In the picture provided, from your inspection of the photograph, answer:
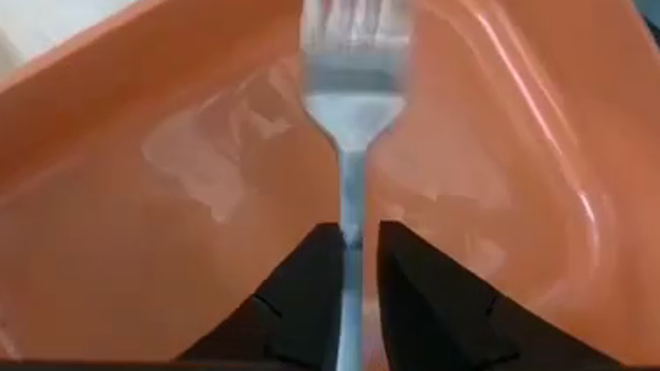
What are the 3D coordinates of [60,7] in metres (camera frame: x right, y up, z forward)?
(-0.081, 0.054, 0.166)

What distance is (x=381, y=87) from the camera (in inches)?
4.40

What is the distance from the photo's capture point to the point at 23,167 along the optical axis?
16.6 cm

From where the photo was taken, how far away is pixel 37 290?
0.168m

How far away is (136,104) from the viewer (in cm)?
16.5

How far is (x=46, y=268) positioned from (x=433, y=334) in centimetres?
13.6

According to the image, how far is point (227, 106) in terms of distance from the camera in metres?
0.169

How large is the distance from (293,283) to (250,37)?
105 millimetres

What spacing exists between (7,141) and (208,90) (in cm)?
5.6

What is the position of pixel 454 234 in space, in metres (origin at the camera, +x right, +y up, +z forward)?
(0.036, -0.014, 0.169)

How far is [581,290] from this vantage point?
0.168 metres

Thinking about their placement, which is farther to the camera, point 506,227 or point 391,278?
point 506,227

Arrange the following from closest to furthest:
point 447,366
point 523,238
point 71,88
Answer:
point 447,366, point 71,88, point 523,238

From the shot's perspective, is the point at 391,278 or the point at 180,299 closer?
the point at 391,278

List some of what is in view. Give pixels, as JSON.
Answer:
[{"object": "fork", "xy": [351, 25]}]

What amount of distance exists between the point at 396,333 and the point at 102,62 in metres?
0.096

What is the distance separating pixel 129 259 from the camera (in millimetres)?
169

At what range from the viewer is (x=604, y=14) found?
0.136 m
